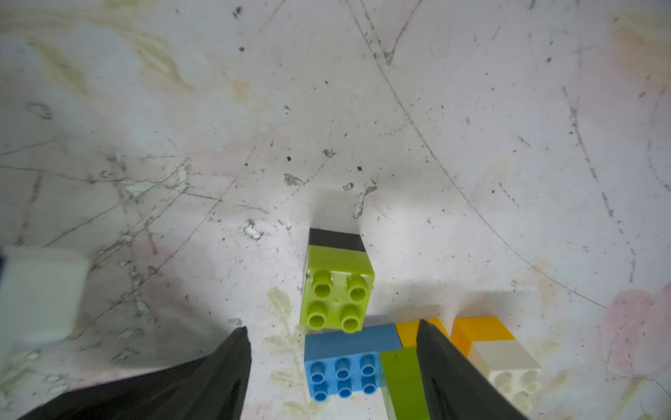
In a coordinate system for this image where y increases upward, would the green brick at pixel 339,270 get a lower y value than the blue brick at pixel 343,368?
no
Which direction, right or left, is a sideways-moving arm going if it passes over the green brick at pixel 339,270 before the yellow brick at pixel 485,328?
right
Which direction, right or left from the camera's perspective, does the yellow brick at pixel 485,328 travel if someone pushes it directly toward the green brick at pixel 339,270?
left
